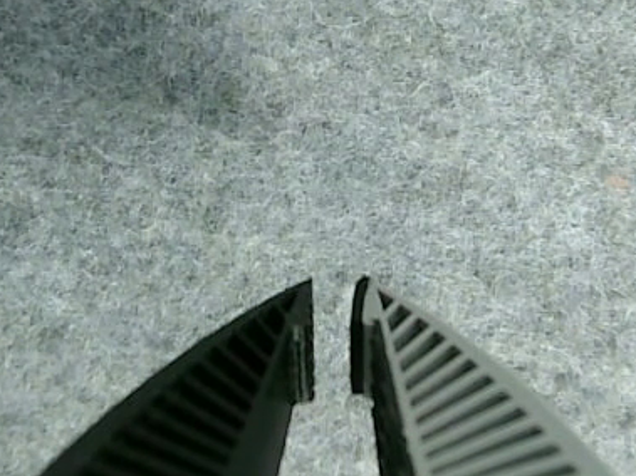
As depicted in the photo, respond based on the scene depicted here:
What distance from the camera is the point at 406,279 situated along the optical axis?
0.18 m

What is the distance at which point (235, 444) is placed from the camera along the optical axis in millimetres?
96

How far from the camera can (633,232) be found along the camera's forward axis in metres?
0.18

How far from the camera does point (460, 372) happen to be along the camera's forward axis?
0.346ft

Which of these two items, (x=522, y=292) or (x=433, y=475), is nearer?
(x=433, y=475)

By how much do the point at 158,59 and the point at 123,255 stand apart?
0.146 feet

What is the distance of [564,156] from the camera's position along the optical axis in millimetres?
174

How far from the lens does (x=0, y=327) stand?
173mm

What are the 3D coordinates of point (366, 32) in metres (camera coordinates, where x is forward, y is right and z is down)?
(0.168, 0.011, -0.046)

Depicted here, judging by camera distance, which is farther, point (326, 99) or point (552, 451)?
point (326, 99)

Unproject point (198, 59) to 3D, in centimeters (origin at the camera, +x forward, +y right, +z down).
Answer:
(16.7, -2.6, -4.0)

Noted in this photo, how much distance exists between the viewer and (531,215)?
0.576 ft

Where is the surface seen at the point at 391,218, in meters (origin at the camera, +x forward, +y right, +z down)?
(0.174, 0.017, -0.004)

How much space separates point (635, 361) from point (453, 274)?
0.159 feet

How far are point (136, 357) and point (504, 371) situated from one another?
3.81 inches

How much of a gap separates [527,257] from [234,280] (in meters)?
0.07

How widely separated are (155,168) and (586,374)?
111mm

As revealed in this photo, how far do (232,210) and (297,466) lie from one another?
6.1 cm

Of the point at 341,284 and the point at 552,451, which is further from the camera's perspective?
the point at 341,284

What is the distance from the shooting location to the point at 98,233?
17.1cm

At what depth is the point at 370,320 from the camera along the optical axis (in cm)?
12.1
